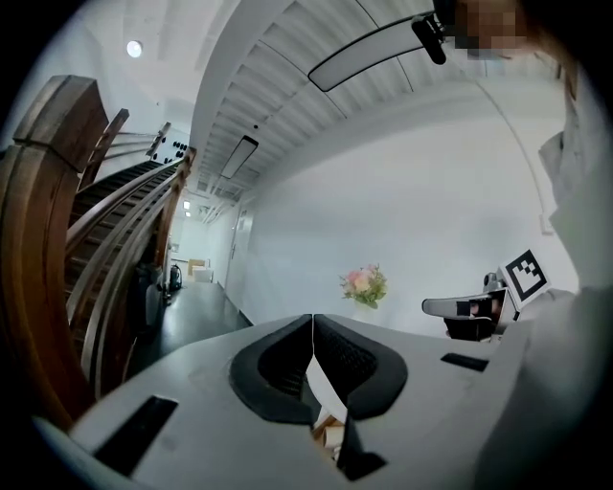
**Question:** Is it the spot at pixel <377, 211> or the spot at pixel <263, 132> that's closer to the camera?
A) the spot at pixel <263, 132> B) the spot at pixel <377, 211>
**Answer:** B

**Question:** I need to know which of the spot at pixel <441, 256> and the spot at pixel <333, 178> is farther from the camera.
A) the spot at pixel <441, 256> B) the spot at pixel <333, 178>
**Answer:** B

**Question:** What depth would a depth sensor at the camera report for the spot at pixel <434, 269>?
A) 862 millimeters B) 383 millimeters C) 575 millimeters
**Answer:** C

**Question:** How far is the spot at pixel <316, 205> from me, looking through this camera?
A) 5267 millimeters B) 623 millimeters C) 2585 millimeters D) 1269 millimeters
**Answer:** D

